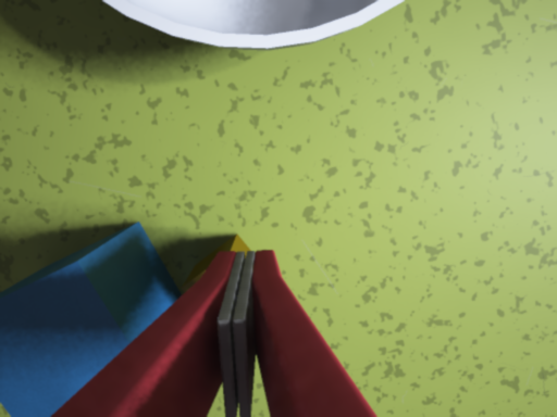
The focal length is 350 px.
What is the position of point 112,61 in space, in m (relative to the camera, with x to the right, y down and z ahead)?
(-0.065, -0.057, 0.137)

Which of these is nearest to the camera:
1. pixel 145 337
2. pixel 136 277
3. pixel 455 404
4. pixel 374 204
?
pixel 145 337

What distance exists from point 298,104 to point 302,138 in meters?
0.013

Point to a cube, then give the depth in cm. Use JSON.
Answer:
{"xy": [77, 319], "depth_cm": 10.7}

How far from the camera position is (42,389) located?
0.112m

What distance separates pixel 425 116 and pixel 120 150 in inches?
4.93

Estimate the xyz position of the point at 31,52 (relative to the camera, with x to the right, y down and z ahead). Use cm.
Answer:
(-9.6, -6.0, 13.6)

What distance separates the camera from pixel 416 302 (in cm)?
15.9

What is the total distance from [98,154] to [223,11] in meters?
0.076

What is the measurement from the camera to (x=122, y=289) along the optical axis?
0.118 meters

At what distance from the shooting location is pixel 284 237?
0.152 m

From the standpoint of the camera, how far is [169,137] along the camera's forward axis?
143 mm

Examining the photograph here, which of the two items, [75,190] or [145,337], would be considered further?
[75,190]

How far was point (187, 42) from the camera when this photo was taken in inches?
5.34

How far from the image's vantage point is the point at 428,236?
15.3 centimetres

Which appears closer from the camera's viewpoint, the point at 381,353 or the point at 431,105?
the point at 431,105

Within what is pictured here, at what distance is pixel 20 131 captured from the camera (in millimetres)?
142

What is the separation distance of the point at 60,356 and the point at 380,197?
129 mm
